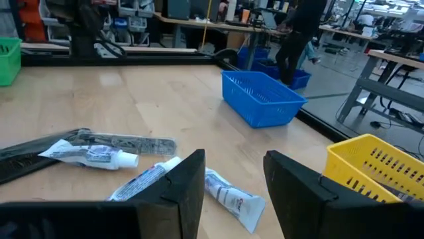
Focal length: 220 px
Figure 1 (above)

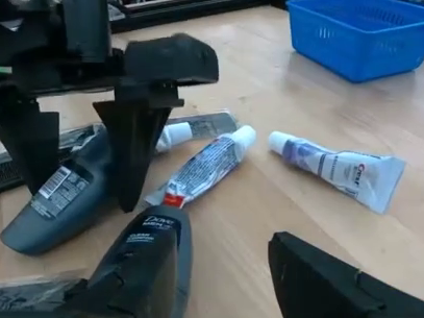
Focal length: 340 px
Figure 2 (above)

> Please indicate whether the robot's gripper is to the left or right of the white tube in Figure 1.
Right.
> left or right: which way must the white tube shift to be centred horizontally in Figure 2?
Left.
